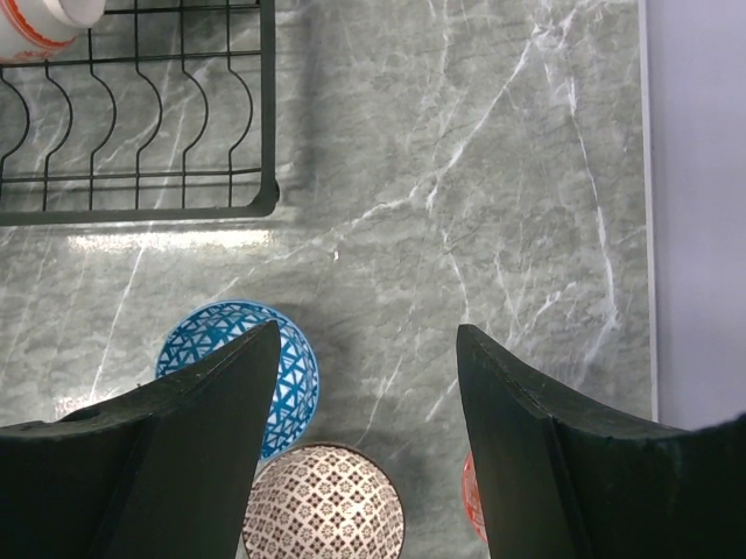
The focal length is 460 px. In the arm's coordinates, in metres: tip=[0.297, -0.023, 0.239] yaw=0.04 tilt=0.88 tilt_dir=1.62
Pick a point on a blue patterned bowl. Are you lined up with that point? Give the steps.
Blue patterned bowl: pixel (213, 325)
Going straight down, the gripper lands at: (382, 299)
Gap right in the image ≈ -0.128 m
Gap up in the image ≈ -0.019 m
Image right, in the arm's axes = (cos(yaw), sin(yaw)) = (cos(0.04), sin(0.04)) = (0.999, 0.040)
Image up, in the arm's axes = (-sin(yaw), cos(yaw)) = (-0.040, 0.999)
Move = gap right * image right + gap up * image up = -0.128 * (0.999, 0.040) + (-0.019) * (-0.040, 0.999) = (-0.127, -0.024) m
New position = tip + move = (0.297, -0.023) + (-0.127, -0.024) = (0.170, -0.047) m
Length of the move = sqrt((-0.127)^2 + (-0.024)^2) = 0.129 m
Lined up (within 0.02 m)? 0.129 >= 0.02, so no
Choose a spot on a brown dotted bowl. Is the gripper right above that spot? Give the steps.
Brown dotted bowl: pixel (322, 503)
Going straight down, the gripper lands at: (382, 299)
Gap right in the image ≈ -0.049 m
Gap up in the image ≈ -0.166 m
Image right, in the arm's axes = (cos(yaw), sin(yaw)) = (cos(0.04), sin(0.04)) = (0.999, 0.040)
Image up, in the arm's axes = (-sin(yaw), cos(yaw)) = (-0.040, 0.999)
Move = gap right * image right + gap up * image up = -0.049 * (0.999, 0.040) + (-0.166) * (-0.040, 0.999) = (-0.042, -0.168) m
New position = tip + move = (0.297, -0.023) + (-0.042, -0.168) = (0.255, -0.191) m
Length of the move = sqrt((-0.042)^2 + (-0.168)^2) = 0.173 m
Lined up (within 0.02 m)? 0.173 >= 0.02, so no
